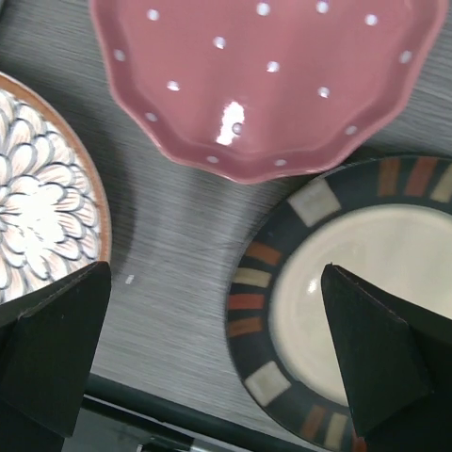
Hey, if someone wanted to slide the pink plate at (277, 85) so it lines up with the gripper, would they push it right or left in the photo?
left
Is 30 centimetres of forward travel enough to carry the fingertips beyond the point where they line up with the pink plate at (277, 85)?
yes
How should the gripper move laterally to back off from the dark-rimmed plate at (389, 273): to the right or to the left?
left
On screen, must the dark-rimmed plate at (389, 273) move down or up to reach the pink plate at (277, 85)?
up
